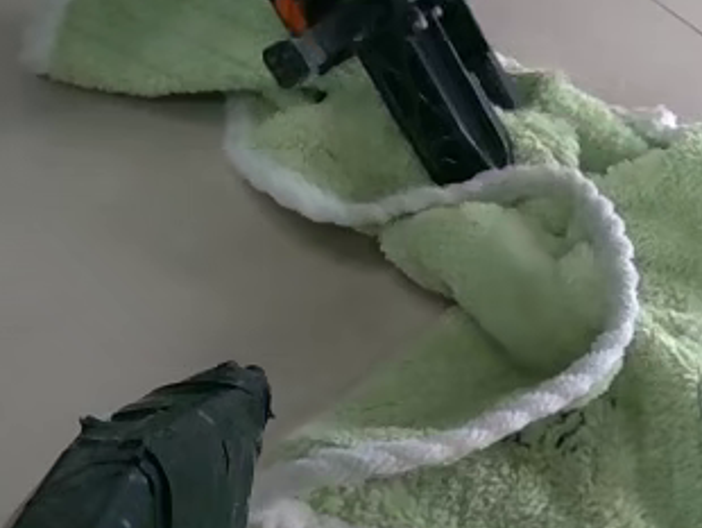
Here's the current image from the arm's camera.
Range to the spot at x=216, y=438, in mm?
87

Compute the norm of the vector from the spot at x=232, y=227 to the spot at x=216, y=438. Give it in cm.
18

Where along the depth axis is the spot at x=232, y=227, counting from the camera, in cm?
26

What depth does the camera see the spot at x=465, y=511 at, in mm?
200

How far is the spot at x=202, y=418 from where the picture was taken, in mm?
85

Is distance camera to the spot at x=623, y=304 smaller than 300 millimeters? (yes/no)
yes

